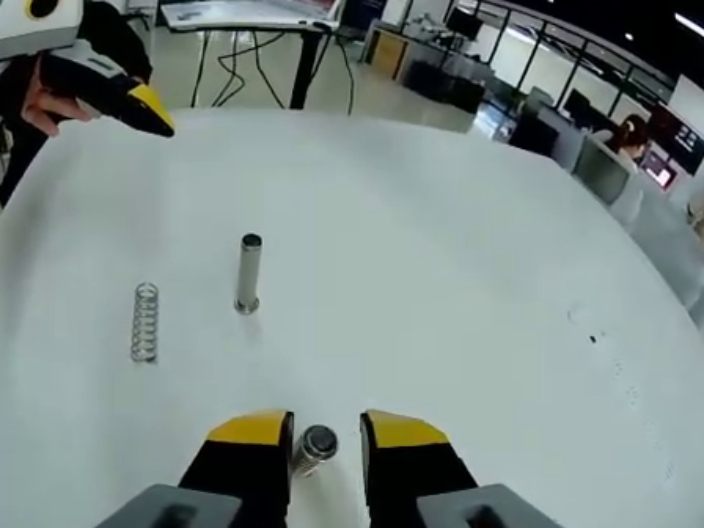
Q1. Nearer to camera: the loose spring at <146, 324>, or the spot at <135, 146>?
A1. the loose spring at <146, 324>

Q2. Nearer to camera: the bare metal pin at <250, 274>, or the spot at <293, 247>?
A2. the bare metal pin at <250, 274>

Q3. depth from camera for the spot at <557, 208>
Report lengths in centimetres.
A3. 70.9 centimetres

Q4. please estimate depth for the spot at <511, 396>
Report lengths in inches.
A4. 9.4 inches

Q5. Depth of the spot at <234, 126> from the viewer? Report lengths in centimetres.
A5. 46.5 centimetres

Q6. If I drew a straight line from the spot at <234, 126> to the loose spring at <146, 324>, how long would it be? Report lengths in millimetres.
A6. 380 millimetres

